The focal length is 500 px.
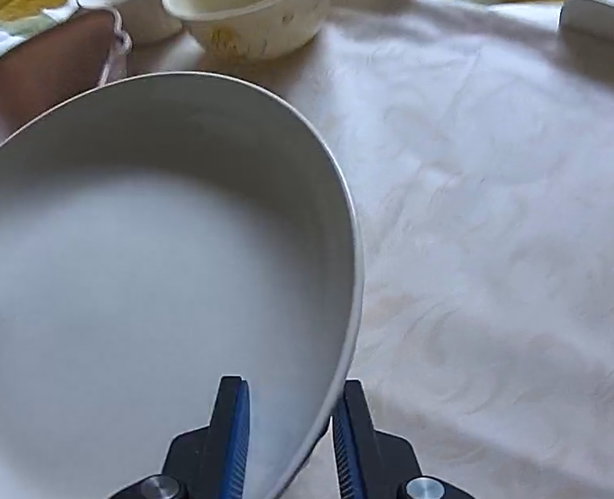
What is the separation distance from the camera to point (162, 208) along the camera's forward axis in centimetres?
17.0

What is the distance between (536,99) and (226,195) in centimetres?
19.4

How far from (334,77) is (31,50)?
235 mm

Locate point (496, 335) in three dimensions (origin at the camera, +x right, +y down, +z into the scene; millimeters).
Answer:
(80, 36, 197)

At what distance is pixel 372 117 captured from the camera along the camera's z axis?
0.885 ft

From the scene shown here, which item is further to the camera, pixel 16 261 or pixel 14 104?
pixel 14 104

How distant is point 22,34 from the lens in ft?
2.248

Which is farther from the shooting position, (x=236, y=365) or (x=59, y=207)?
(x=59, y=207)

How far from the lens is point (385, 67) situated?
0.287 m

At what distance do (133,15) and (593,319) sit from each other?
14.01 inches

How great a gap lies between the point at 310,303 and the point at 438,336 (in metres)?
0.085

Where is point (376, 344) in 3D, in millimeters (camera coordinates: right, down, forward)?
(29, 40, 205)

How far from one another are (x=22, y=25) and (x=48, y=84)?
20.81 inches

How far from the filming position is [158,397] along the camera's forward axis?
0.139 m

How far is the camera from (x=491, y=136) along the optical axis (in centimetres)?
24.7

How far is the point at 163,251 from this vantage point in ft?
0.534

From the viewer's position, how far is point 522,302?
0.201 metres

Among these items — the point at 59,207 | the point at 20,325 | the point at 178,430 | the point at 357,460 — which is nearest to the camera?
the point at 357,460

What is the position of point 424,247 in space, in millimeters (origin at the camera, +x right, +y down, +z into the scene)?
(54, -1, 224)

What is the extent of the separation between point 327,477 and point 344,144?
0.169 metres

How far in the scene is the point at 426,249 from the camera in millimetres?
223

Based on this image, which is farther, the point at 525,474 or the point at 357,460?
the point at 525,474

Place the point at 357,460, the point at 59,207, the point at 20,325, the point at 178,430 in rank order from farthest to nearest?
the point at 59,207
the point at 20,325
the point at 178,430
the point at 357,460
